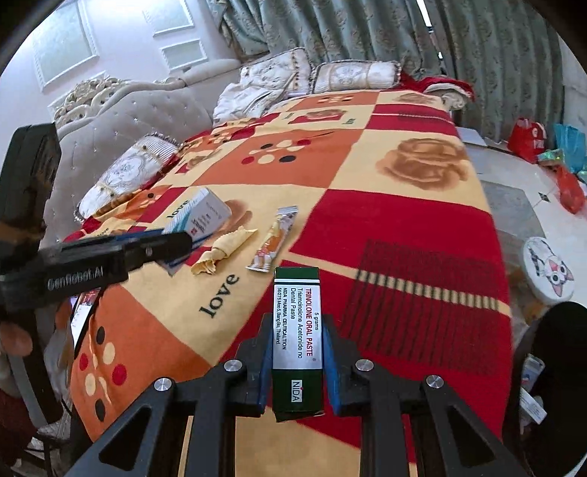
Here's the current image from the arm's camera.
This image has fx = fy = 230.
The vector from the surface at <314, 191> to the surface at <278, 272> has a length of 22.4 cm.
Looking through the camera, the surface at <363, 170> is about 33.5 cm away.
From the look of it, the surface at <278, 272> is 12.0 cm from the camera.
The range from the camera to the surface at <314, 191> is 32.4 cm.
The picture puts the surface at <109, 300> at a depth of 28.6 cm.
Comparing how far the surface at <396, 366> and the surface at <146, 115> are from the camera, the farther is the surface at <146, 115>.
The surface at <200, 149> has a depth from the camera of 102.8 cm.
